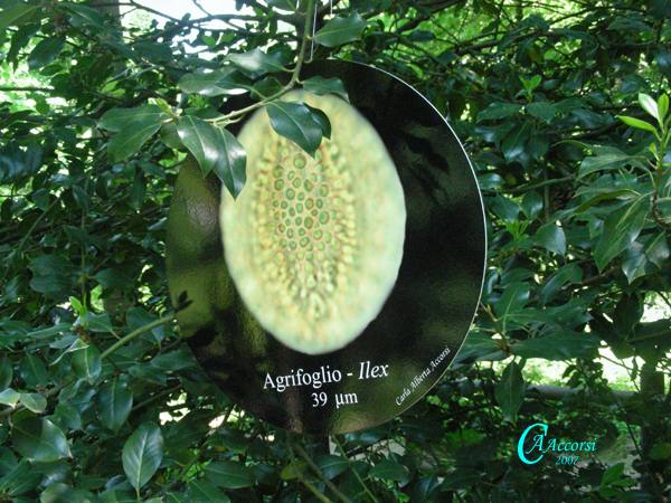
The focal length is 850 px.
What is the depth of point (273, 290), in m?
0.836
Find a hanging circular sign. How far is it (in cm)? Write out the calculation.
Pixel: (331, 258)
Edges: (261, 416), (412, 91)
Span in pixels = √((412 − 261)² + (416 − 91)²) = 358 px
True span ≈ 34.8 cm
Distance from the camera = focal length × true span ÷ span in pixels = 850 × 34.8 ÷ 358 = 82.6 cm
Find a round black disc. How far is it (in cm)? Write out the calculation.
Pixel: (398, 322)
Edges: (237, 402), (462, 148)
Span in pixels = √((462 − 237)² + (402 − 148)²) = 339 px
True span ≈ 33.0 cm
Distance from the camera = focal length × true span ÷ span in pixels = 850 × 33.0 ÷ 339 = 82.7 cm
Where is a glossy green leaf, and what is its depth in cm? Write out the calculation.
Pixel: (620, 231)
Edges: (596, 265), (645, 198)
Span in pixels = √((645 − 596)² + (265 − 198)²) = 83 px
True span ≈ 7.9 cm
Distance from the camera = focal length × true span ÷ span in pixels = 850 × 7.9 ÷ 83 = 80.9 cm
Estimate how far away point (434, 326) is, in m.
0.812
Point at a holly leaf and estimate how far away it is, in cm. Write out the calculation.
Pixel: (230, 162)
Edges: (224, 129), (236, 198)
Span in pixels = √((236 − 224)² + (198 − 129)²) = 70 px
True span ≈ 6.1 cm
Distance from the camera = focal length × true span ÷ span in pixels = 850 × 6.1 ÷ 70 = 74.1 cm
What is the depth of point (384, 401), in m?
0.822
